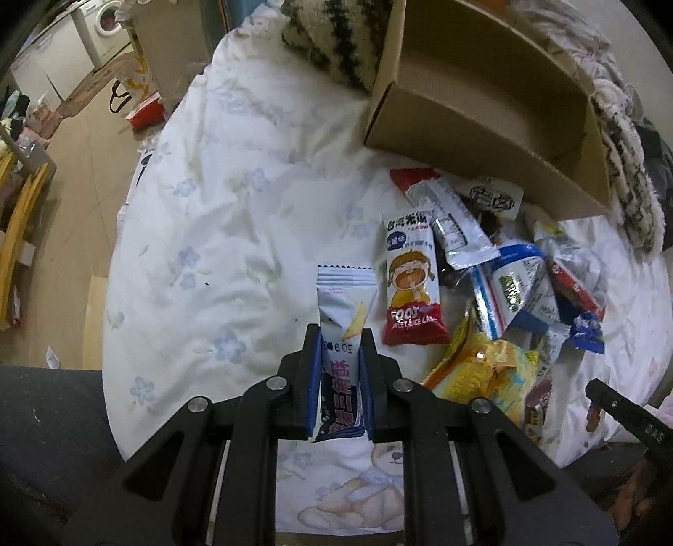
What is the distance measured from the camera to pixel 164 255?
16.2 centimetres

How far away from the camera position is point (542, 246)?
0.552ft

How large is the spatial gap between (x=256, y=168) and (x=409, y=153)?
0.14 meters

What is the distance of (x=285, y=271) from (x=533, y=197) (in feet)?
0.84

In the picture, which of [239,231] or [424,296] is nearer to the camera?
[424,296]

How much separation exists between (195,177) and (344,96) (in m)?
0.18

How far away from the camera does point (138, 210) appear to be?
6.93 inches

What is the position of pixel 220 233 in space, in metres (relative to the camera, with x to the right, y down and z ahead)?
(-0.086, -0.026, 0.174)

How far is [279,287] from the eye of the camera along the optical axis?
0.17 metres

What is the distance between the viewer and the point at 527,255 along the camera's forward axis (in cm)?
15.6

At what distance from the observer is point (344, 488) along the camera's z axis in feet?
0.43

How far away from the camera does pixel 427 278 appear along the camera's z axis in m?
0.16

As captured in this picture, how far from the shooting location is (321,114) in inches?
8.83

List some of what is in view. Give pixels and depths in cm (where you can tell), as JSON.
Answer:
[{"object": "yellow bag", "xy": [488, 369], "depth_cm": 11.9}, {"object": "striped fuzzy blanket", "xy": [332, 38]}, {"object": "slim white-and-blue snack packet", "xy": [342, 319], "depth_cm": 10.7}, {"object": "red-and-white rice cake packet", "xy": [410, 277], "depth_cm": 16.3}, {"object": "white bedsheet", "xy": [218, 218], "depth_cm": 17.6}, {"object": "open cardboard box", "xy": [476, 138], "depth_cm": 15.6}]

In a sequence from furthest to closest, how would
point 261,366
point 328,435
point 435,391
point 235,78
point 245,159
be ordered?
point 235,78 → point 245,159 → point 261,366 → point 435,391 → point 328,435

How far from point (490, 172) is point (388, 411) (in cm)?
22.4

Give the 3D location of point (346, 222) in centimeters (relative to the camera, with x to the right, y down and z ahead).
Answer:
(0.6, -3.5, 19.1)

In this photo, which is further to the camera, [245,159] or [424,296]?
[245,159]
